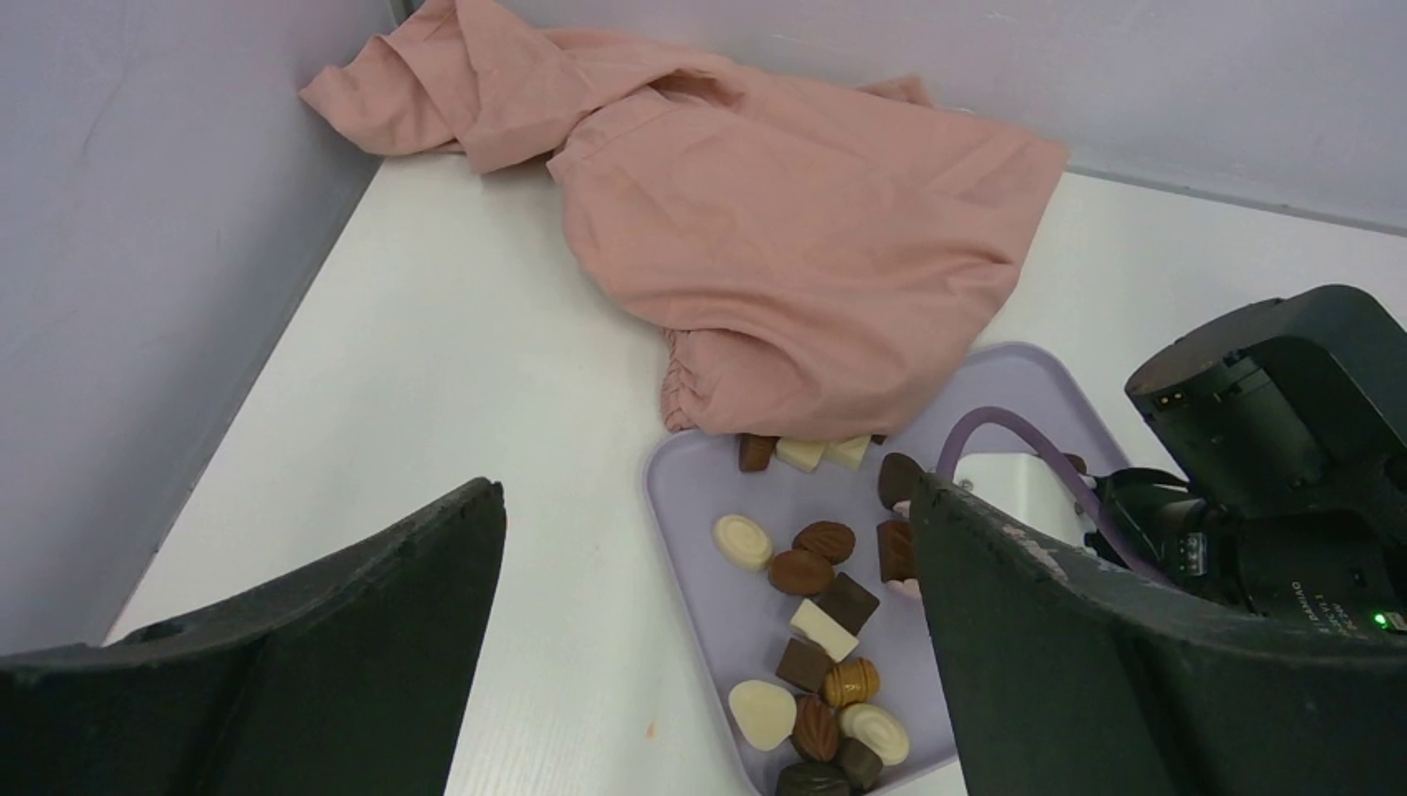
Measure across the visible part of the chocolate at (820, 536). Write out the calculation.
Physical size ≈ 3.0 cm
Opposite edges: (803, 529), (852, 550)
Size in the image = sqrt((852 - 803)^2 + (550 - 529)^2) = 53 px
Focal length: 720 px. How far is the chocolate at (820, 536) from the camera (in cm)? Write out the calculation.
Depth = focal length * physical size / size in the image = 720 * 3.0 / 53 = 40.8 cm
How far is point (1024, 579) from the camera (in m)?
0.094
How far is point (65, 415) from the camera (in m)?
0.358
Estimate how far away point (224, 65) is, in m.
0.419
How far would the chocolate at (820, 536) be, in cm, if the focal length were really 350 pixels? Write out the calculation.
Depth = focal length * physical size / size in the image = 350 * 3.0 / 53 = 19.8 cm
